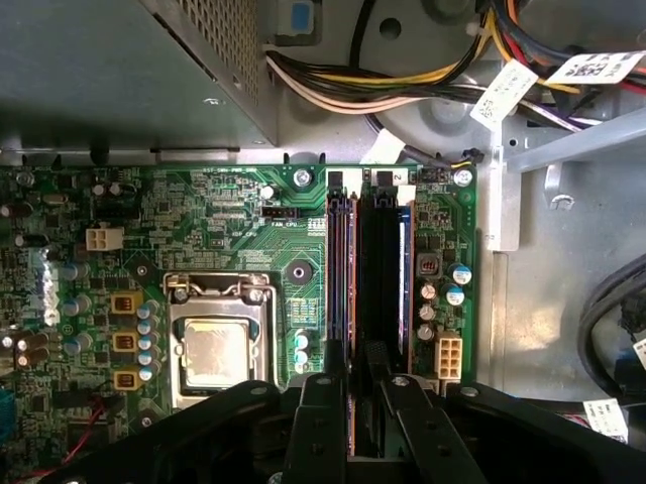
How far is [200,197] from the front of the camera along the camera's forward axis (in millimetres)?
185

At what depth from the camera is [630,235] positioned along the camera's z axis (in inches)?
7.63

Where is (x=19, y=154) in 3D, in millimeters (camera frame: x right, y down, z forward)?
(-150, -45, 195)

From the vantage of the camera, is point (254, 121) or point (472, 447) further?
point (254, 121)

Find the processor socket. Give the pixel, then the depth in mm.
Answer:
(216, 343), 185 mm

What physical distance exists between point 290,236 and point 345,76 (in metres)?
0.075

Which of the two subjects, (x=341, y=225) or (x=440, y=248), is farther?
(x=440, y=248)

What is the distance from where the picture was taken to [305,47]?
0.613 feet

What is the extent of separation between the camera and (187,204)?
18.6 centimetres

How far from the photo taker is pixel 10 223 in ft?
0.621

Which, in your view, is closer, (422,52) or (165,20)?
(165,20)

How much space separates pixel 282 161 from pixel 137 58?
0.357 feet

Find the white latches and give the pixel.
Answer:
(353, 180)

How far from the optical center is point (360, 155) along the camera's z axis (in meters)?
0.188

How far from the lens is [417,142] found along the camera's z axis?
0.617ft

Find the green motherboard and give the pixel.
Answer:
[223, 218]

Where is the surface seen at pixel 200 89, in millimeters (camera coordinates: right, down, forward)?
(-33, -42, 105)

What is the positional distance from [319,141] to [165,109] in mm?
81

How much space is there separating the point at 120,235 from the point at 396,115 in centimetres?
14.1

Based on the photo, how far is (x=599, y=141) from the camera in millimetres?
114
